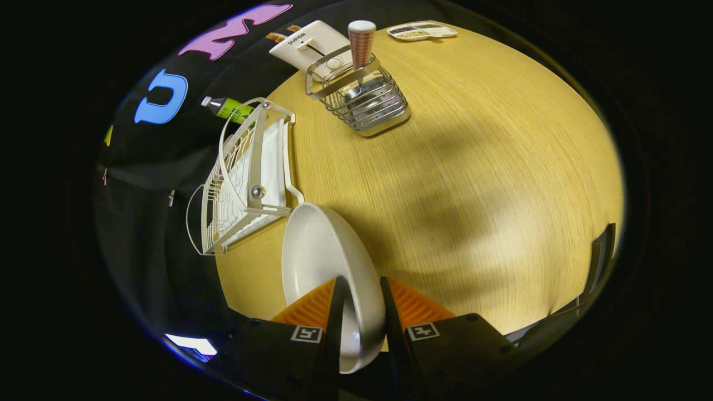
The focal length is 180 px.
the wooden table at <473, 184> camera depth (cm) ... 14
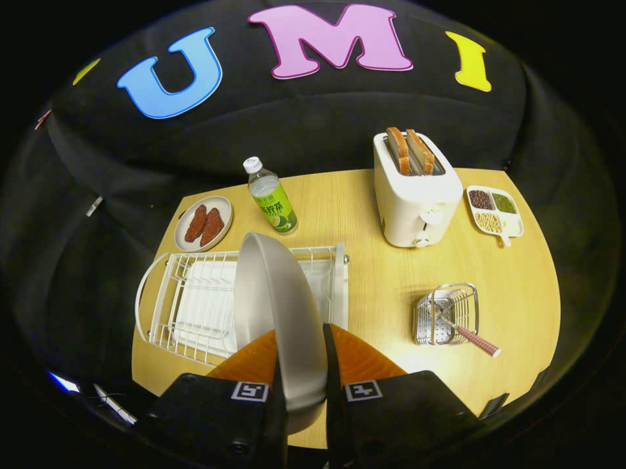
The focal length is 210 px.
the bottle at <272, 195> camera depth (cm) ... 38
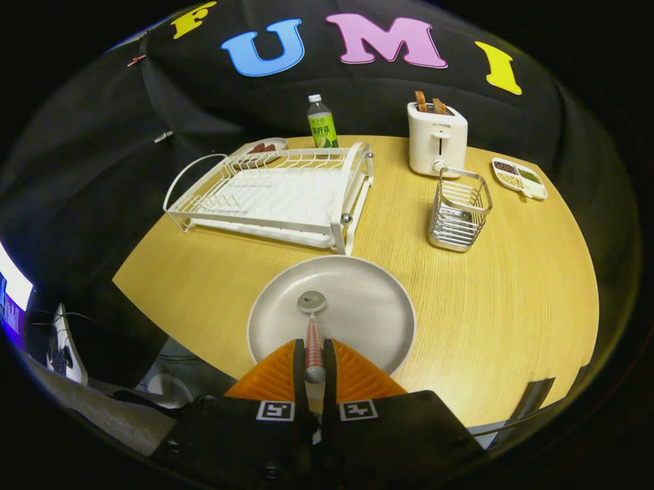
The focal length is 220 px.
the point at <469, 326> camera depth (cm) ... 21
